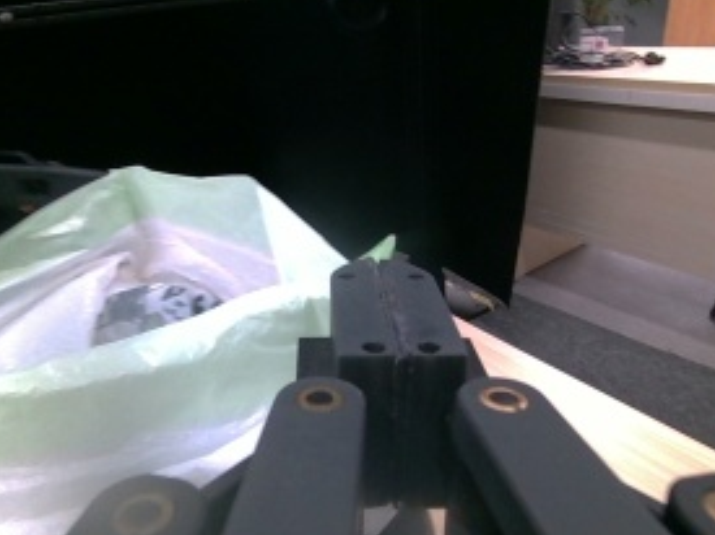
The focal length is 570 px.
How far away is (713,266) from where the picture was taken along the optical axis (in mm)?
1513

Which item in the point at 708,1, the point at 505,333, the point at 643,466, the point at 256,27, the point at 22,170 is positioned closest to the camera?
the point at 22,170

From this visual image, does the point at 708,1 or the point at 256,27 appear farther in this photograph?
the point at 708,1

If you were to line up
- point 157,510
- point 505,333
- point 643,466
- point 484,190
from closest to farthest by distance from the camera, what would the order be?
point 157,510
point 643,466
point 484,190
point 505,333

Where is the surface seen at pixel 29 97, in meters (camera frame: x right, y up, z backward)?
(-0.679, 0.354, -1.130)

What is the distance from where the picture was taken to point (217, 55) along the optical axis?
1.362 metres

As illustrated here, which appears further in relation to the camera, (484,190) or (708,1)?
(708,1)

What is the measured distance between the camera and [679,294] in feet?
6.311

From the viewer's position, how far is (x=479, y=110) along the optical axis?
1.501 meters

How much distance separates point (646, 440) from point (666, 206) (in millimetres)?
1244

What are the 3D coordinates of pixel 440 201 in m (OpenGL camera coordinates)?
(0.249, 0.202, -1.736)

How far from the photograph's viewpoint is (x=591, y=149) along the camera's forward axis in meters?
1.669

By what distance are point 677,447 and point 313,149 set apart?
1.324 meters

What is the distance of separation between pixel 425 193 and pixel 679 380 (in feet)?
2.845

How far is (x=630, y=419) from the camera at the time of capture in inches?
20.52

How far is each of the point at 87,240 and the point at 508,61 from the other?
1337mm

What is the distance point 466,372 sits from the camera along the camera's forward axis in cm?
8.4

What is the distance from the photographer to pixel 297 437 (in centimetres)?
6.4

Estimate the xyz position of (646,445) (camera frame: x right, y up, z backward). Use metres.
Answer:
(0.244, -0.151, -0.491)

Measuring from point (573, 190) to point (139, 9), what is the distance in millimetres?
1306

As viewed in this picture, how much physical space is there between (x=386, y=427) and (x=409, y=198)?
1751mm

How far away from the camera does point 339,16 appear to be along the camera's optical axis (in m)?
1.564

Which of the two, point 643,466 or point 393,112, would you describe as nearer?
point 643,466
